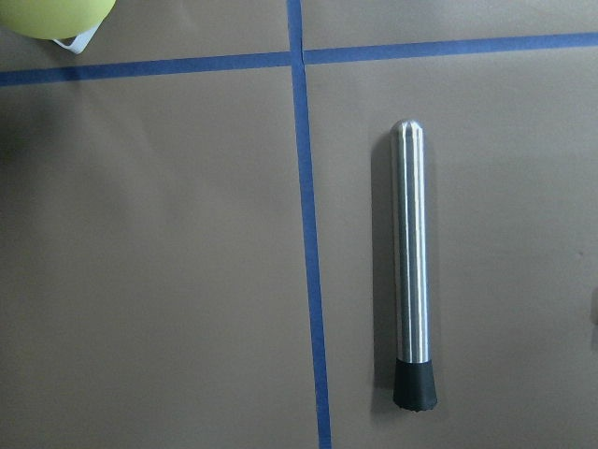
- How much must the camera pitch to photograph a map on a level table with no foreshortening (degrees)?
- about 6°
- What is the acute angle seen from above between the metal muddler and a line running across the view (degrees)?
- about 89°
